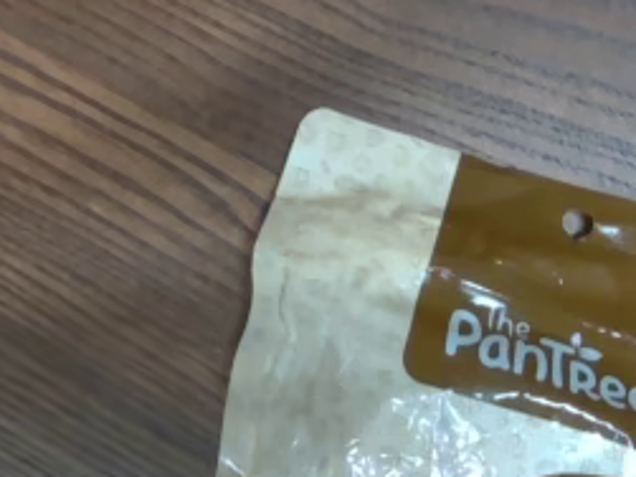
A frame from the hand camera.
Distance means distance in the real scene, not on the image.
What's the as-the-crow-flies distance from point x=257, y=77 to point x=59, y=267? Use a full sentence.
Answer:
The 3D distance between point x=257, y=77 and point x=59, y=267 comes to 7.7 cm.
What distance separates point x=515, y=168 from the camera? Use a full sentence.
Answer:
The camera sees point x=515, y=168 at a depth of 22.7 cm.
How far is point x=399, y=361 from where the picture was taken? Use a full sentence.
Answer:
By my estimate, point x=399, y=361 is 20.0 cm from the camera.
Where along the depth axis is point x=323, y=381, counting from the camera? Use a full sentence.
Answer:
Along the camera's viewing axis, point x=323, y=381 is 20.6 cm out.
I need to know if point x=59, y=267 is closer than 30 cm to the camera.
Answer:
Yep.
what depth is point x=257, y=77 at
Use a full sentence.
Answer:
The estimated depth of point x=257, y=77 from the camera is 22.8 cm.
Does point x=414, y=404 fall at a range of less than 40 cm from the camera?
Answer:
Yep.
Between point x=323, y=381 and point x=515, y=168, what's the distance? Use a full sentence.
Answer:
The Euclidean distance from point x=323, y=381 to point x=515, y=168 measures 7.8 cm.
